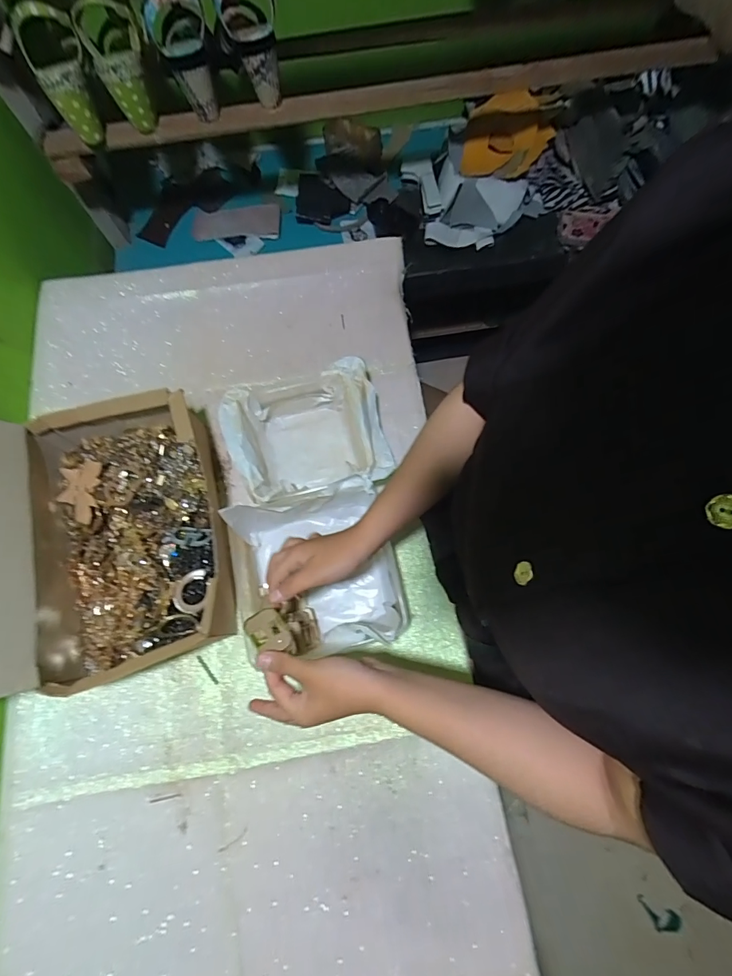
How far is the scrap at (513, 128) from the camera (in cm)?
82.6
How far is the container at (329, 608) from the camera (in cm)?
54.0
